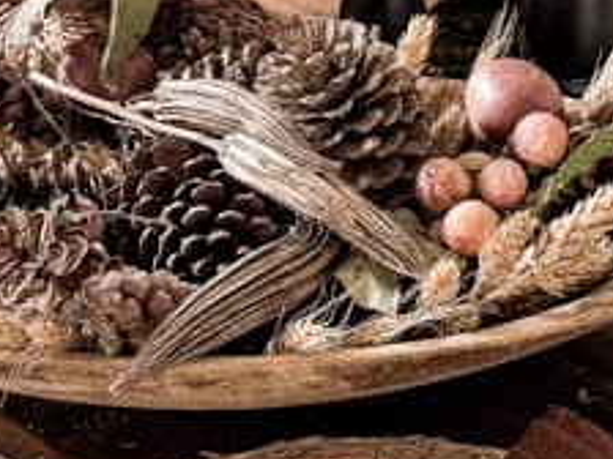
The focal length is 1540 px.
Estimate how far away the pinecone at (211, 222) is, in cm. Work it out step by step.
Endpoints: (139, 151), (262, 245)
Physical size ≈ 7.5 cm
Apparent size = √((262 − 139)² + (245 − 151)²) = 155 px
Depth = focal length × physical size ÷ apparent size = 1540 × 7.5 ÷ 155 = 74.5 cm
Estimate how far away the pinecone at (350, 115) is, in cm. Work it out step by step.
Endpoints: (280, 31), (418, 156)
Physical size ≈ 9.2 cm
Apparent size = √((418 − 280)² + (156 − 31)²) = 186 px
Depth = focal length × physical size ÷ apparent size = 1540 × 9.2 ÷ 186 = 76.2 cm
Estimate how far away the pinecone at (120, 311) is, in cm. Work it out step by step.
Endpoints: (69, 301), (183, 301)
Physical size ≈ 5.2 cm
Apparent size = 183 − 69 = 114 px
Depth = focal length × physical size ÷ apparent size = 1540 × 5.2 ÷ 114 = 70.2 cm
